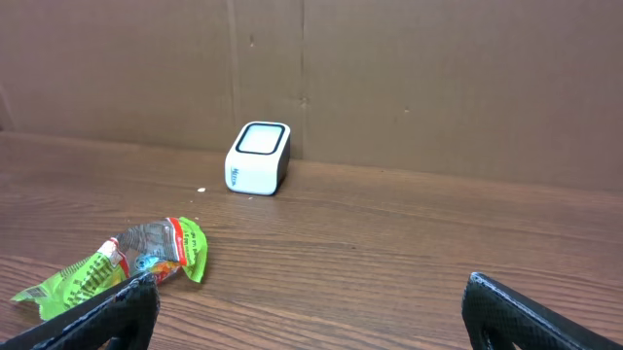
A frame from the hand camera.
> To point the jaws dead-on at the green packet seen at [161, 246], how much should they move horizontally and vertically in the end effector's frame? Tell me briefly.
Move 0.158 meters left and 0.138 meters down.
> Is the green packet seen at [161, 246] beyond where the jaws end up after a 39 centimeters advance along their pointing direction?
no
